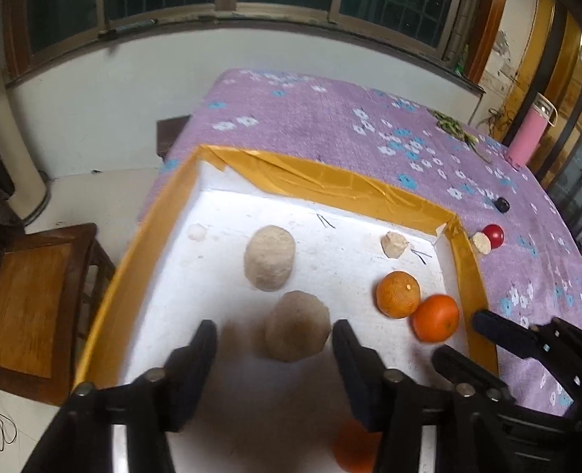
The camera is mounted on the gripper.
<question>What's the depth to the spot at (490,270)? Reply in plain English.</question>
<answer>In camera coordinates, the spot at (490,270) has a depth of 219 mm.</answer>
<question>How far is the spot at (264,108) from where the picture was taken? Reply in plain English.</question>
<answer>Relative to the camera, the spot at (264,108) sits at a depth of 330 mm.</answer>
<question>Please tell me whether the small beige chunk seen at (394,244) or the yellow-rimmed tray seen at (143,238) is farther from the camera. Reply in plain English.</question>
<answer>Given the small beige chunk seen at (394,244) and the yellow-rimmed tray seen at (143,238), the farther one from the lens is the small beige chunk.</answer>
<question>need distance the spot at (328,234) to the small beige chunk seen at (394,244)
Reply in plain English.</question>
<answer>Going straight from the spot at (328,234) to the small beige chunk seen at (394,244) covers 52 mm.</answer>
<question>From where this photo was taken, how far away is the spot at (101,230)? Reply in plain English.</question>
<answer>Seen from the camera, the spot at (101,230) lies at a depth of 1039 mm.</answer>
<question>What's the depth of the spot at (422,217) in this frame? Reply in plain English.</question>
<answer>The scene depth at the spot at (422,217) is 205 mm.</answer>
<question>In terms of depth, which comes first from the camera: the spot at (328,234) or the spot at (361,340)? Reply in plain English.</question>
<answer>Comparing the spot at (328,234) with the spot at (361,340), the nearer to the camera is the spot at (361,340).</answer>
